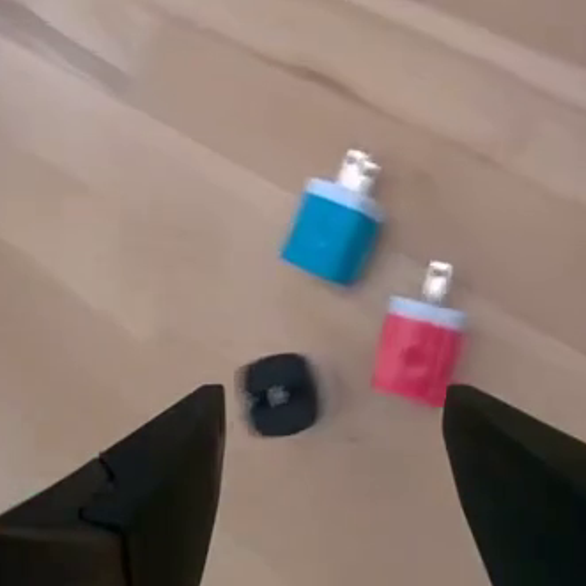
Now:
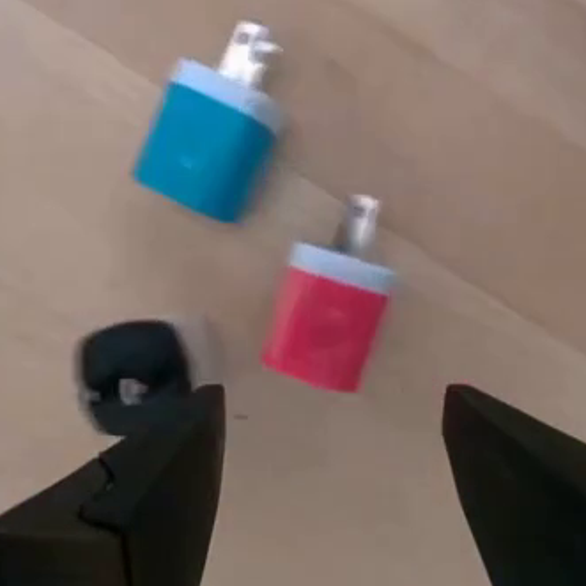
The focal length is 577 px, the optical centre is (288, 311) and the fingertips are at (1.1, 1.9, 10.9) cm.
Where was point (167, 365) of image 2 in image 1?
[301, 383]
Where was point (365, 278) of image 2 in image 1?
[442, 318]
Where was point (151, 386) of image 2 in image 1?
[289, 396]
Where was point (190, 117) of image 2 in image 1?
[318, 214]
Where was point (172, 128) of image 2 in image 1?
[306, 222]
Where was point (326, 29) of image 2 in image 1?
[414, 151]
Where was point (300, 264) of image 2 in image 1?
[393, 311]
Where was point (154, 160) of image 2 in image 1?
[294, 244]
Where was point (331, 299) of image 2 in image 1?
[416, 334]
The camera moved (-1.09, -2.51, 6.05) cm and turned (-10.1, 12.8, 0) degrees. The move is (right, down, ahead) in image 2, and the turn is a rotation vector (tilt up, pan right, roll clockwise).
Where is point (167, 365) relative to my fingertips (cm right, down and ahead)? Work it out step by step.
In image 1: (301, 383)
Lens distortion: small
Corrected for the turn = (301, 383) rotated by (10.1, -12.8, 0) degrees = (171, 281)
Shift in y = 281 − 365 = -84 px
Pixels from centre = 281 − 311 = -30 px
Depth = (focal length × move down − pixels from centre × move ahead) / shift = (577 × (-2.51) − (-30) × 6.05) / (-84) = (-1448.27 − (-181.5)) / (-84) = -1266.77 / (-84) = 15.1 cm
Right of the camera = (x − centre x) × depth / focal length = (167 − 288) × 15.1 / 577 = -3.2 cm
Down from the camera = (y − centre y) × depth / focal length = (365 − 311) × 15.1 / 577 = 1.4 cm
From the fingertips = (right, down, depth) − fingertips = (-3.2, 1.4, 15.1) − (1.1, 1.9, 10.9) = (-4.3, -0.5, 4.2) cm
Would the fingertips close on that exact spot? no
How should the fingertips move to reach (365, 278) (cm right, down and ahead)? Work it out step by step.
In image 1: (442, 318)
Lens distortion: small
Corrected for the turn = (442, 318) rotated by (10.1, -12.8, 0) degrees = (310, 216)
Shift in y = 216 − 278 = -62 px
Pixels from centre = 216 − 311 = -95 px
Depth = (focal length × move down − pixels from centre × move ahead) / shift = (577 × (-2.51) − (-95) × 6.05) / (-62) = (-1448.27 − (-574.75)) / (-62) = -873.52 / (-62) = 14.1 cm
Right of the camera = (x − centre x) × depth / focal length = (365 − 288) × 14.1 / 577 = 1.9 cm
Down from the camera = (y − centre y) × depth / focal length = (278 − 311) × 14.1 / 577 = -0.8 cm
From the fingertips = (right, down, depth) − fingertips = (1.9, -0.8, 14.1) − (1.1, 1.9, 10.9) = (0.8, -2.7, 3.2) cm
Would the fingertips close on that exact spot? no
